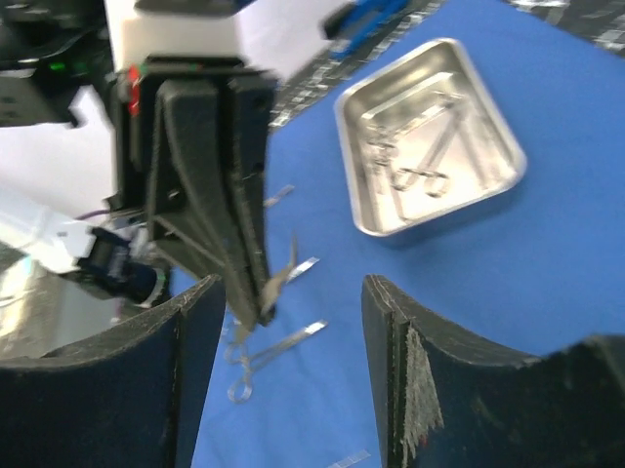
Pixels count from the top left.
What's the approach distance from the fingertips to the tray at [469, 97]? 318mm
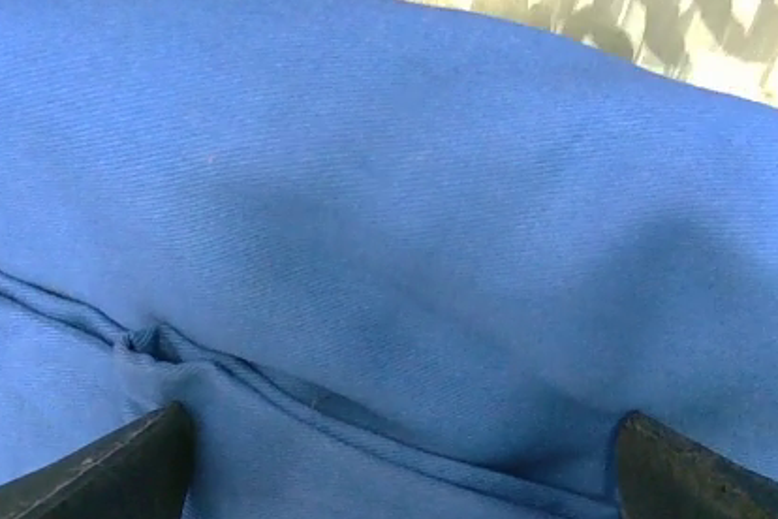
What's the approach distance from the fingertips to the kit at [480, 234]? 15mm
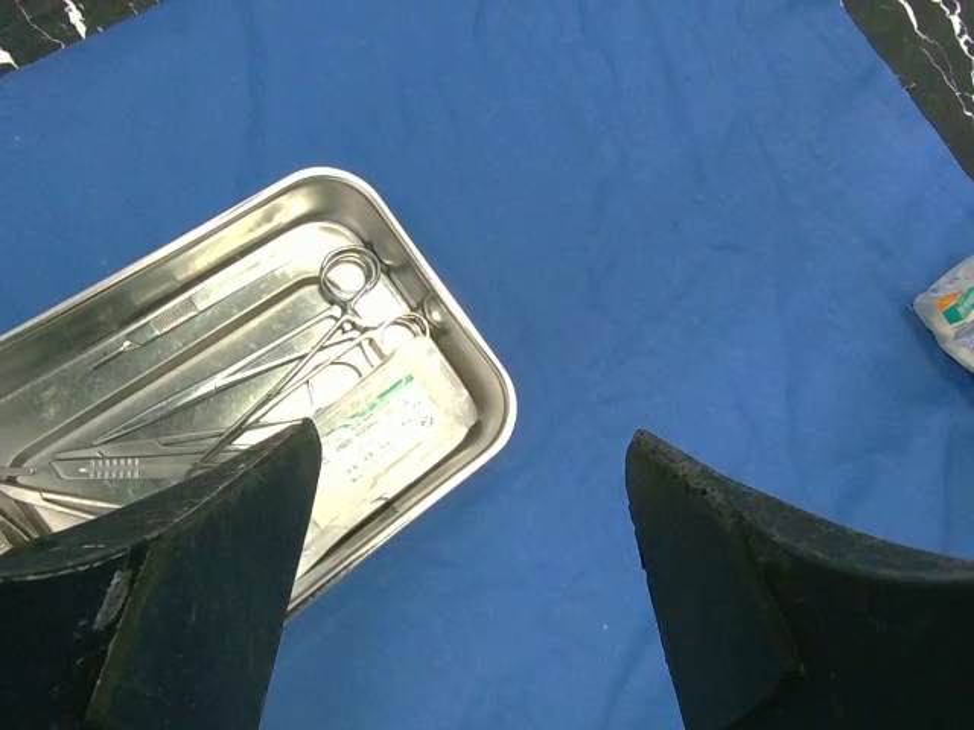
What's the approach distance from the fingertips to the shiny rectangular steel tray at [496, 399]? 94mm
